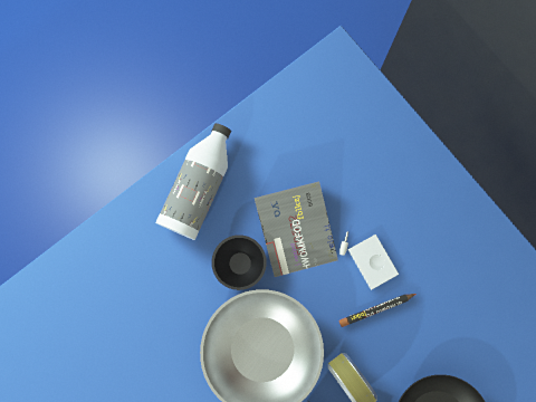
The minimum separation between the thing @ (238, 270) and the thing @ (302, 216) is 1.4 cm.
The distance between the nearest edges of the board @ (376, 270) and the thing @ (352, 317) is 2.6 cm.
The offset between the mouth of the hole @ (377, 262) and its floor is 0.4 cm.
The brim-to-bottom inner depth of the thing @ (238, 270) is 3.3 cm.
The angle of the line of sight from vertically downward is 9 degrees.
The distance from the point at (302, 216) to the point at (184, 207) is 18.5 cm.
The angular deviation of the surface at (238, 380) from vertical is 61 degrees.
